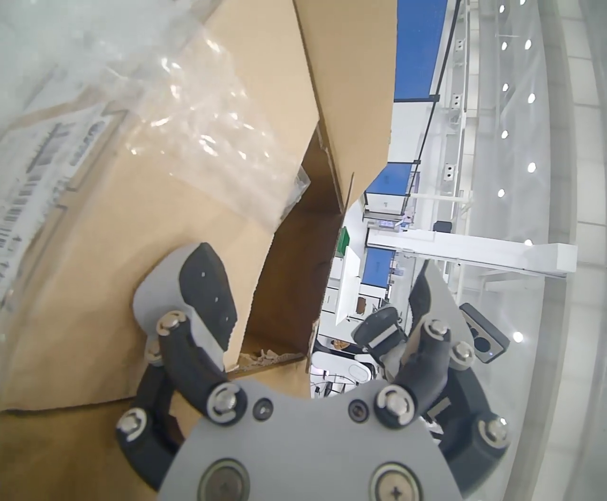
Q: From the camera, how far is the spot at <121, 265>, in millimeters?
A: 72 mm
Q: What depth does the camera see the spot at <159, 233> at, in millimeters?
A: 84 mm
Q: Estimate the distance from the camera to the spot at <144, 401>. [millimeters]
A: 69 mm
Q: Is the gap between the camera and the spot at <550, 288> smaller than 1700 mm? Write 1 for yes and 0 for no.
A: 0
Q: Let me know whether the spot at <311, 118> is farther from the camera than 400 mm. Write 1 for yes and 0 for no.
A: 0
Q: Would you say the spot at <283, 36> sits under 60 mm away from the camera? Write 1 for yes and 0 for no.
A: 0
